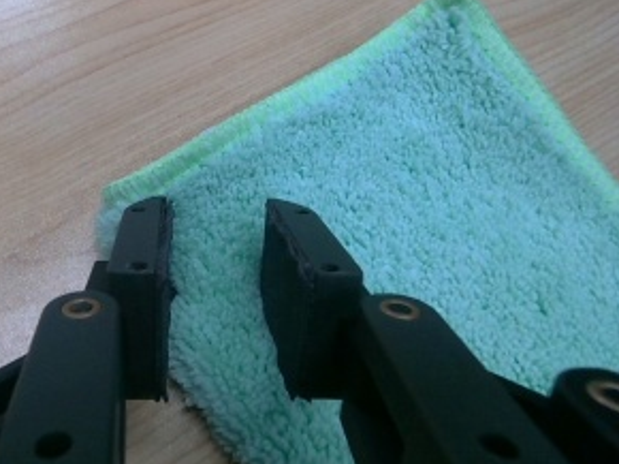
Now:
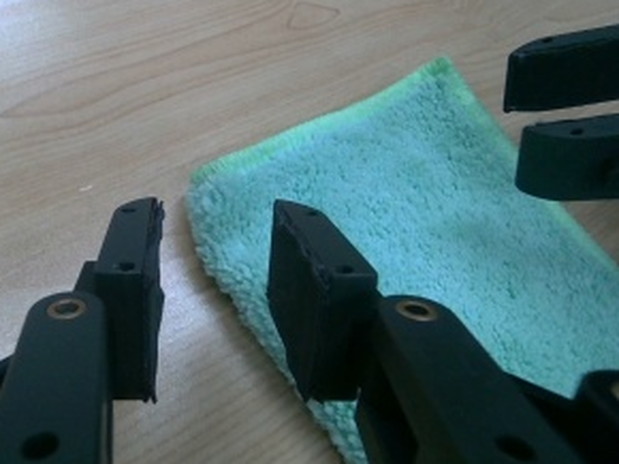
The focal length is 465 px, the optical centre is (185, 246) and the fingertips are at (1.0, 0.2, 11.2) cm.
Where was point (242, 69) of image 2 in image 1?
[193, 26]
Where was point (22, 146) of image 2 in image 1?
out of view
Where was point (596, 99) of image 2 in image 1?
out of view
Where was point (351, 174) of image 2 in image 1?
[314, 166]
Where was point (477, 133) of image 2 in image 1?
[502, 88]
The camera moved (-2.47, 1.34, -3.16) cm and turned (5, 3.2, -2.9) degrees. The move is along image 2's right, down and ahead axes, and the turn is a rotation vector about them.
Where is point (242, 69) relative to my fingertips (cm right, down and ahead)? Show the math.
In image 1: (193, 26)
Lens distortion: small
Corrected for the turn = (193, 26) rotated by (-5, -3.2, 2.9) degrees = (177, 74)
Parallax in x = 177 - 242 = -65 px
Pixels from centre = 177 - 185 = -8 px
Depth = (focal length * move right - pixels from centre * move ahead) / parallax = (465 * (-2.47) - (-8) * (-3.16)) / (-65) = (-1148.55 - 25.28) / (-65) = -1173.83 / (-65) = 18.1 cm
Right of the camera = (x - centre x) * depth / focal length = (242 - 185) * 18.1 / 465 = 2.2 cm
Down from the camera = (y - centre y) * depth / focal length = (69 - 246) * 18.1 / 465 = -6.9 cm
From the fingertips = (right, down, depth) - fingertips = (2.2, -6.9, 18.1) - (1.0, 0.2, 11.2) = (1.2, -7.1, 6.9) cm
Between the fingers? no
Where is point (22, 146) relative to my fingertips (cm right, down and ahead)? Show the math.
In image 1: out of view, so can't triangulate
Depth by eye: about 14.7 cm
Right of the camera = (x - centre x) * depth / focal length = (22 - 185) * 14.7 / 465 = -5.2 cm
Down from the camera = (y - centre y) * depth / focal length = (146 - 246) * 14.7 / 465 = -3.2 cm
From the fingertips = (right, down, depth) - fingertips = (-5.2, -3.2, 14.7) - (1.0, 0.2, 11.2) = (-6.2, -3.4, 3.5) cm
Between the fingers? no
